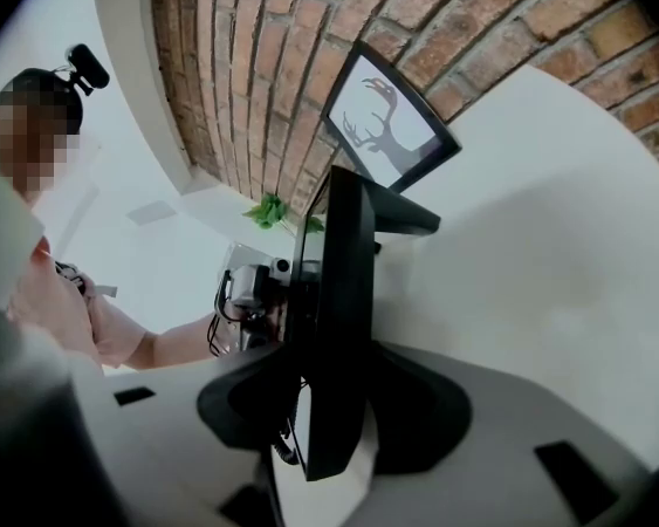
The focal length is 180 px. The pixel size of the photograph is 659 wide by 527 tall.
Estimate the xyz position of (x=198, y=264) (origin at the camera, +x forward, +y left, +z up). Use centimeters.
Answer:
(70.7, 60.2, -0.8)

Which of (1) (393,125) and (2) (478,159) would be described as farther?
(1) (393,125)

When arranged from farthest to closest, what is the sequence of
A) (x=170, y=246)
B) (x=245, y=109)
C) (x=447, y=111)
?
(x=170, y=246), (x=245, y=109), (x=447, y=111)

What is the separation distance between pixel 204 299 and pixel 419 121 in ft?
3.02

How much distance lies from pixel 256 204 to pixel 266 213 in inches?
7.30

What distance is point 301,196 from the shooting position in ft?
1.78

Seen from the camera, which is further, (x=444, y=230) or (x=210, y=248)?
(x=210, y=248)

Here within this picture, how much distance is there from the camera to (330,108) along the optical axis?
240 mm

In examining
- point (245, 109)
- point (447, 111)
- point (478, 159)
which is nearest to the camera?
point (478, 159)

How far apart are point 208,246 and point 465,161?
0.92 meters

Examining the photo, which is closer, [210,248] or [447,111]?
[447,111]

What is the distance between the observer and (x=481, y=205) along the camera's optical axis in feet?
0.41

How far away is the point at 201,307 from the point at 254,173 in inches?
24.21

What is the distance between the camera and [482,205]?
4.87 inches

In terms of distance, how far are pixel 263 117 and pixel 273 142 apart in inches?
2.67

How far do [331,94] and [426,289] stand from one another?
1.068 ft

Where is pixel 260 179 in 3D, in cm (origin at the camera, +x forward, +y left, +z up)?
(55.1, 24.1, 28.8)

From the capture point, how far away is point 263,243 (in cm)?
72.2

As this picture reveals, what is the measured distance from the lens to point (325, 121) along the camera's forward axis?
0.26 metres

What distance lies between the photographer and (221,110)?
1.069ft

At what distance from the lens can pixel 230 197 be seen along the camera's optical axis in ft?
2.27

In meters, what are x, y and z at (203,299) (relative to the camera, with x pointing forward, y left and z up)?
(0.695, 0.568, -0.165)

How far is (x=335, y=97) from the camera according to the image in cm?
22.0
